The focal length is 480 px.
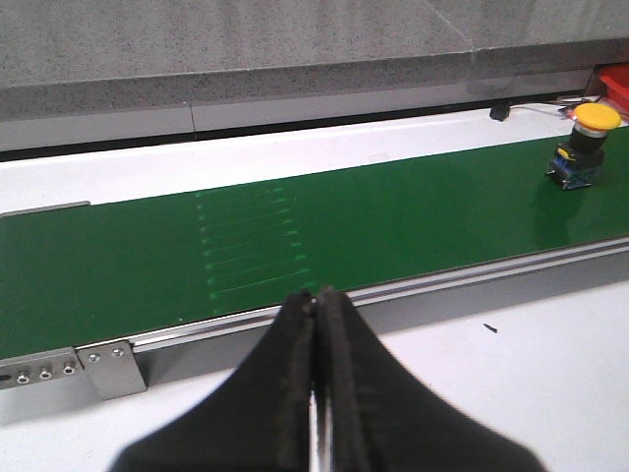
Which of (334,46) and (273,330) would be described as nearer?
(273,330)

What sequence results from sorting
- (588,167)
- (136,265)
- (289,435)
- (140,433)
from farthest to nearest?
(588,167) → (136,265) → (140,433) → (289,435)

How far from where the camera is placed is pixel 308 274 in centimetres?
38.0

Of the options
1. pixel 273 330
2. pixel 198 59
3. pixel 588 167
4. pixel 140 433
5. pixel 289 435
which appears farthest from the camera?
pixel 198 59

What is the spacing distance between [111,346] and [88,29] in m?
0.477

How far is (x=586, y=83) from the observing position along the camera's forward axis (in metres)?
0.728

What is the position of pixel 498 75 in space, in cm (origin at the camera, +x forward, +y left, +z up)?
(67.0, -25.3, 19.2)

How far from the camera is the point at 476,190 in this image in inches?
18.15

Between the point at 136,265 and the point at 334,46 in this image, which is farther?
the point at 334,46

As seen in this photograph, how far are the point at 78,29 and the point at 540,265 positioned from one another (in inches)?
24.47

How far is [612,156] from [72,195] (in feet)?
1.916

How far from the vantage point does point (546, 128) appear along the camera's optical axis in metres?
0.678

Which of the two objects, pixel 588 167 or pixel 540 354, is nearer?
pixel 540 354

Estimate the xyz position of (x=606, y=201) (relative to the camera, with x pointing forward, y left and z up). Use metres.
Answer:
(0.449, -0.269, 0.012)

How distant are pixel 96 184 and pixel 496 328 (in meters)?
0.455

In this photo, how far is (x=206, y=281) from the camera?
0.373 m

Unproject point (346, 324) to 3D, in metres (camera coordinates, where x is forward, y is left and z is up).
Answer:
(0.098, -0.006, -0.022)

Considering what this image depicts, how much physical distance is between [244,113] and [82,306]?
13.71 inches

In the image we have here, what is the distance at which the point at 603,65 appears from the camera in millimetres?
714

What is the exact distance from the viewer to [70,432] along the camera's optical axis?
0.353m

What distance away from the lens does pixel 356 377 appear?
78 millimetres

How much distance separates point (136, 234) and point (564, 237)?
0.365 m

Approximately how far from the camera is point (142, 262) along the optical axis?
38.7 cm
